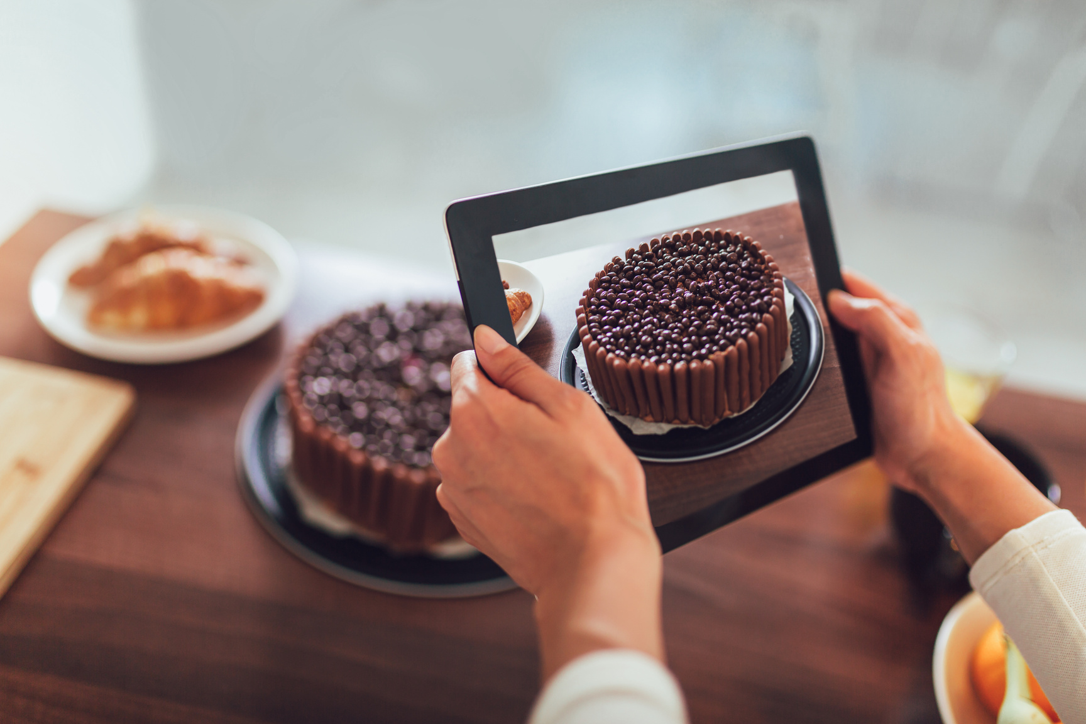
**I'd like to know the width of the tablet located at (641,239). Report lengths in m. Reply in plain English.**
It measures about 0.250 meters.

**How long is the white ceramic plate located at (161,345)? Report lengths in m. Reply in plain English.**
Around 0.273 meters long.

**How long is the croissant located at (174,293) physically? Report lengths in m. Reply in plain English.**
0.168 meters, roughly.

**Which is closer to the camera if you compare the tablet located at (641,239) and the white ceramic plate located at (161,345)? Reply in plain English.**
The tablet is nearer.

